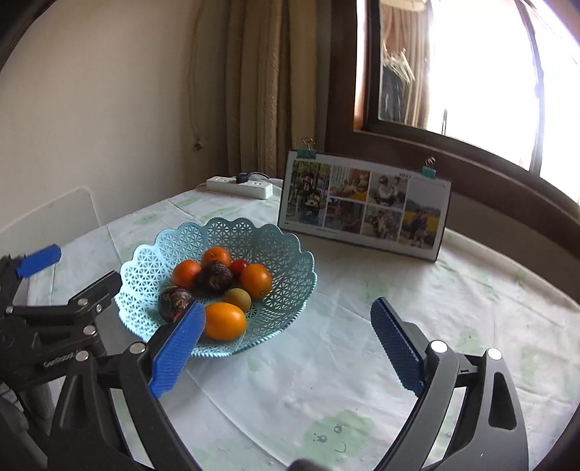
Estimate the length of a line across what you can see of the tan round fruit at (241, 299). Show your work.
Actual size ≈ 2.8 cm
Endpoints: (227, 292), (251, 305)
Size in pixels = √((251 − 227)² + (305 − 292)²) = 27 px
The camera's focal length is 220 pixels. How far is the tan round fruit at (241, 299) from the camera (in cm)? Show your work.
Depth = focal length × actual size ÷ size in pixels = 220 × 2.8 ÷ 27 = 22.8 cm
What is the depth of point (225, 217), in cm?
42.7
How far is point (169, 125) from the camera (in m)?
0.67
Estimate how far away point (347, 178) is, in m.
0.35
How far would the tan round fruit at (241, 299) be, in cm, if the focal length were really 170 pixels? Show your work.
Depth = focal length × actual size ÷ size in pixels = 170 × 2.8 ÷ 27 = 17.6 cm
